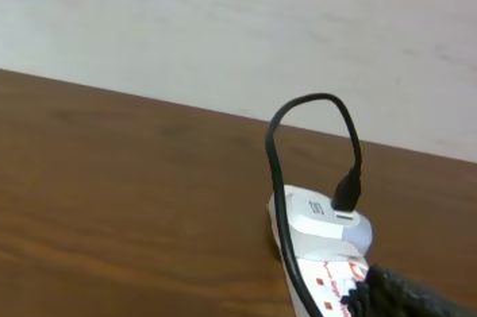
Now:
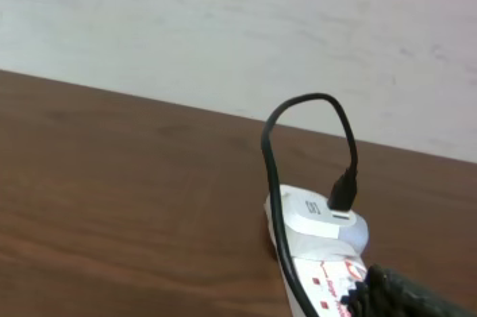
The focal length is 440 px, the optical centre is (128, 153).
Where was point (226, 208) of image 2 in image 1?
[229, 208]
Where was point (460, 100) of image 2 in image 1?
[463, 100]
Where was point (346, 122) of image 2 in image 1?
[350, 122]
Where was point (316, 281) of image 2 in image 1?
[320, 281]
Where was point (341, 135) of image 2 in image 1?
[345, 135]
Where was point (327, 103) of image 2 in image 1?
[331, 103]
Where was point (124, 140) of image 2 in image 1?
[127, 140]
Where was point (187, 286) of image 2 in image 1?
[190, 286]
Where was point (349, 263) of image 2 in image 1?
[352, 264]
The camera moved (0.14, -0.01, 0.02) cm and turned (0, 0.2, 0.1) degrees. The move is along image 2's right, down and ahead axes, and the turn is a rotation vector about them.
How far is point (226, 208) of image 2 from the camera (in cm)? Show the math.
In image 1: (229, 208)
Lens distortion: small
Corrected for the turn = (229, 208) rotated by (0, -0.2, -0.1) degrees = (227, 208)
Shift in x = 227 - 226 = 1 px, too small to triangulate
Estimated depth: about 41.1 cm
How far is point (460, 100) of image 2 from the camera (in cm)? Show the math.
In image 1: (463, 100)
Lens distortion: too large to triangulate
Estimated depth: about 56.2 cm
